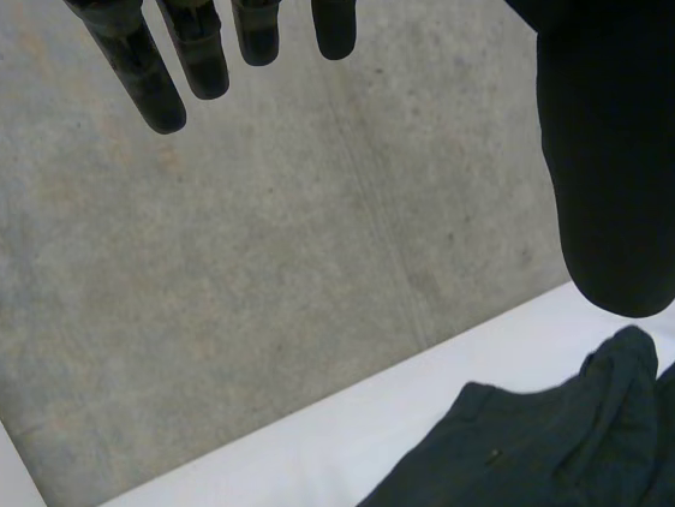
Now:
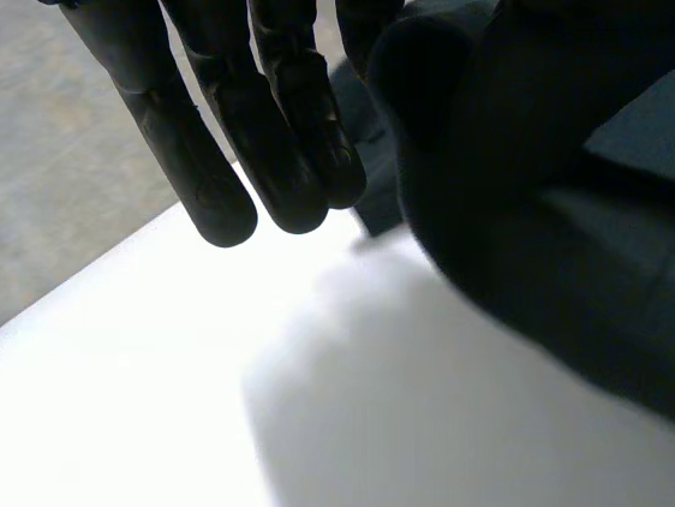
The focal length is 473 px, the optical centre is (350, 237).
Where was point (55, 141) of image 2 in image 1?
[185, 364]
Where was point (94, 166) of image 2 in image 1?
[207, 387]
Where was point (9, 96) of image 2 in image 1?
[163, 327]
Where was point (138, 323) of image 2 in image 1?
out of view
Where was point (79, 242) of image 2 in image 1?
[177, 446]
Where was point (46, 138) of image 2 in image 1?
[179, 361]
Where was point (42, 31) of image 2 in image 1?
[202, 284]
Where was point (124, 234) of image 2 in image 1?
[213, 446]
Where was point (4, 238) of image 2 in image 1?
[122, 434]
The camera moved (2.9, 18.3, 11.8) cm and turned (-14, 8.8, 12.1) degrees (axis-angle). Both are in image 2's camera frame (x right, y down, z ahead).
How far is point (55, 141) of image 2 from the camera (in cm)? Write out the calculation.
In image 1: (185, 364)
Lens distortion: small
Corrected for the turn = (185, 364) rotated by (14, -8.8, -12.1) degrees = (128, 290)
Shift in y = 290 - 141 = 149 px
Pixels from centre = 290 - 237 = 53 px
Depth = (focal length × move down - pixels from centre × move ahead) / shift = (473 × 18.3 - 53 × 11.8) / 149 = (8655.9 - 625.4) / 149 = 8030.5 / 149 = 53.9 cm
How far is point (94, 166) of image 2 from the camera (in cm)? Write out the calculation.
In image 1: (207, 387)
Lens distortion: small
Corrected for the turn = (207, 387) rotated by (14, -8.8, -12.1) degrees = (157, 306)
Shift in y = 306 - 166 = 140 px
Pixels from centre = 306 - 237 = 69 px
Depth = (focal length × move down - pixels from centre × move ahead) / shift = (473 × 18.3 - 69 × 11.8) / 140 = (8655.9 - 814.2) / 140 = 7841.7 / 140 = 56.0 cm
